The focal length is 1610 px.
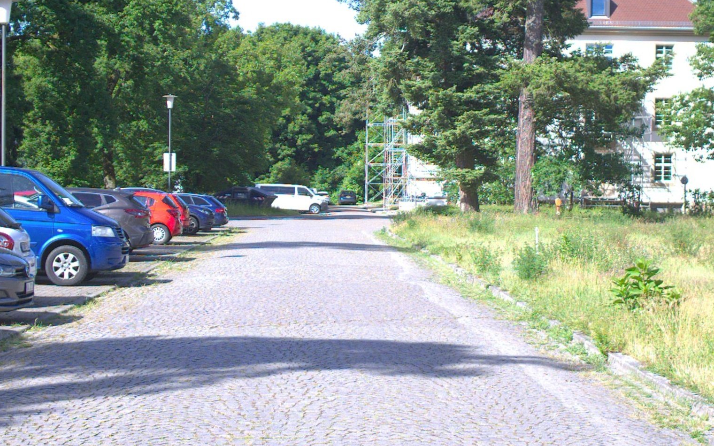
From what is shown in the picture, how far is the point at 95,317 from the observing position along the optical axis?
19.6 meters

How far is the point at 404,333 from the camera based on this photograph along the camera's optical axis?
17.2 m

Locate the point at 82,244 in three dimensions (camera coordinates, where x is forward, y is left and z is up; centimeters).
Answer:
(2628, 449, -35)

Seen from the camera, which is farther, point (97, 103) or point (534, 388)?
point (97, 103)

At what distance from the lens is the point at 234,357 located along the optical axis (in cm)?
1444

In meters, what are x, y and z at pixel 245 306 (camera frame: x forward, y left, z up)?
(20.64, 1.43, -1.07)

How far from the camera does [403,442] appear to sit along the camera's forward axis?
9.69m

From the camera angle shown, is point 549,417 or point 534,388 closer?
point 549,417

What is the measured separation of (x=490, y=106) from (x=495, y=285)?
41.5 metres

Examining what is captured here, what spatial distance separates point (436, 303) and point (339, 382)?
9461 millimetres

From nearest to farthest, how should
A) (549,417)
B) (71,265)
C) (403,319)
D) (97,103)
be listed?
(549,417), (403,319), (71,265), (97,103)

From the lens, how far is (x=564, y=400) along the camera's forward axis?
1197 cm

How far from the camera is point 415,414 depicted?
1090 centimetres

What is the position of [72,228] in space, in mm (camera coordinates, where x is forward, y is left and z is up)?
(26276, 4663, -98)

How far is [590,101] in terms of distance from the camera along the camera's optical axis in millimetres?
64593

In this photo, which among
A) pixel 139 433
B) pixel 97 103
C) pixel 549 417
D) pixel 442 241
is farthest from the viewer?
pixel 97 103

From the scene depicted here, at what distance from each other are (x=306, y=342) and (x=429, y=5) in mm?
49978

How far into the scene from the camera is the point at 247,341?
15971 millimetres

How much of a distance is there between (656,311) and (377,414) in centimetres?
690

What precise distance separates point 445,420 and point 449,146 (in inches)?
2267

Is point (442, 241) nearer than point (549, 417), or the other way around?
point (549, 417)

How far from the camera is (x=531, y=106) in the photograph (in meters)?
72.7

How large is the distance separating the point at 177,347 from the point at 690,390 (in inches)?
210
